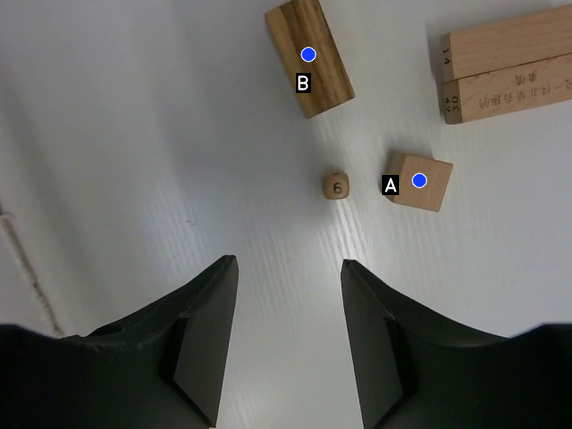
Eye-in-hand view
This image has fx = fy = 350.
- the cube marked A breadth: 1.7 inches
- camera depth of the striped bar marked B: 7.5 inches
